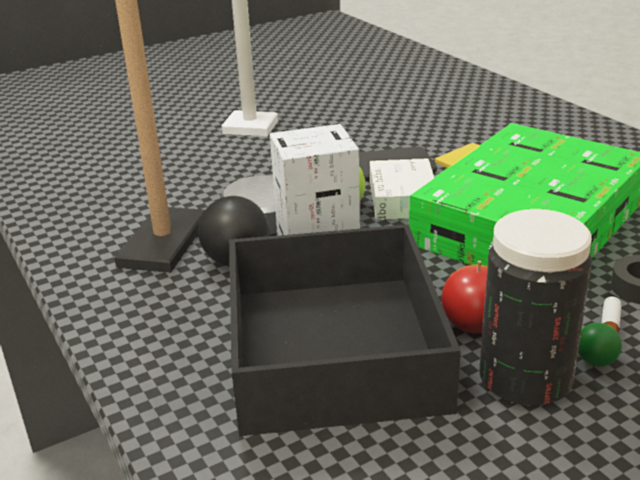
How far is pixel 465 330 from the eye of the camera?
0.68 m

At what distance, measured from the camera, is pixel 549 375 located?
0.59 meters

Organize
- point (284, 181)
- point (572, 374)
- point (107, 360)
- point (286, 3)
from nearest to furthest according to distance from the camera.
point (572, 374)
point (107, 360)
point (284, 181)
point (286, 3)

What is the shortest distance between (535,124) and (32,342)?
3.483ft

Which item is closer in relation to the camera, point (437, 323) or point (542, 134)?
point (437, 323)

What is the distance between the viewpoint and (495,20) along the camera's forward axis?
172.84 inches

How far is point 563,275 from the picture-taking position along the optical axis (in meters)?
0.55

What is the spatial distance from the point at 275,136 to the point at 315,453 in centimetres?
31.9

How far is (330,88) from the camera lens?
4.054 feet

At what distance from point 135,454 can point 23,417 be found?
3.916 ft

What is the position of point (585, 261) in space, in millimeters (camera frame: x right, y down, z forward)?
(186, 15, 566)

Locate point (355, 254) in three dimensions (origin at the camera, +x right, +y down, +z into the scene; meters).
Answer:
(0.033, 0.013, 0.747)

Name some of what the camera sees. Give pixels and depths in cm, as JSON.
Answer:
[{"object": "jar", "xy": [534, 306], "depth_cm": 56.4}]

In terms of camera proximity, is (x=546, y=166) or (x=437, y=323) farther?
(x=546, y=166)

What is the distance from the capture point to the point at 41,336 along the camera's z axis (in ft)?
5.26

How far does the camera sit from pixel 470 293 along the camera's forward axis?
666 mm

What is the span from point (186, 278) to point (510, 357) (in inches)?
13.26

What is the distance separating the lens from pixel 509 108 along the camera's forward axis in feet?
3.73
